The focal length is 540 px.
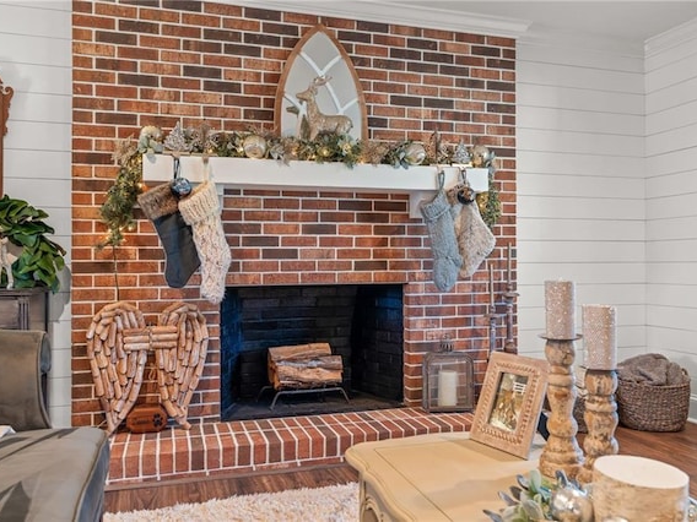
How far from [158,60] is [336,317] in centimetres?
179

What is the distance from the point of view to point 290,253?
300 centimetres

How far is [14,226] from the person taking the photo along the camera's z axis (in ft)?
8.06

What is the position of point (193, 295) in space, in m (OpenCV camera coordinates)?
(-0.82, 0.19, 2.83)

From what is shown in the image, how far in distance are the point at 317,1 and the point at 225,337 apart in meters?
1.94

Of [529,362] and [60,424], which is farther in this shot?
[60,424]

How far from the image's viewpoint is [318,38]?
118 inches

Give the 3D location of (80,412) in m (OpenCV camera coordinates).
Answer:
(-1.36, 0.77, 2.69)

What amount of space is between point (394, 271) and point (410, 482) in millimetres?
1933

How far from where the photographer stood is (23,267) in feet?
7.98

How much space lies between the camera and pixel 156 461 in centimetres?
239

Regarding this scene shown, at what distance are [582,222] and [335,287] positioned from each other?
176cm

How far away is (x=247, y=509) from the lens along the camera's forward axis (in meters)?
2.15

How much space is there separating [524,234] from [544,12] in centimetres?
135

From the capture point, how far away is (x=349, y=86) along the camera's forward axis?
303cm

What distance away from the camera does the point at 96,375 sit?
254cm

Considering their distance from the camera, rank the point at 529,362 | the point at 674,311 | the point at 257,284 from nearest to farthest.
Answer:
the point at 529,362
the point at 257,284
the point at 674,311

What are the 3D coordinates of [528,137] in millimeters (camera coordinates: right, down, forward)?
(1177, -808, 3548)

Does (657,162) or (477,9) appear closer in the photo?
(477,9)

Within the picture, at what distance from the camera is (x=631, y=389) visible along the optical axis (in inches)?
128

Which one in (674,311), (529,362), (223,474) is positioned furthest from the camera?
(674,311)

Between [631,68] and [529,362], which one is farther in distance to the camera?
[631,68]

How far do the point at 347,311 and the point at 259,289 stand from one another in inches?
23.2
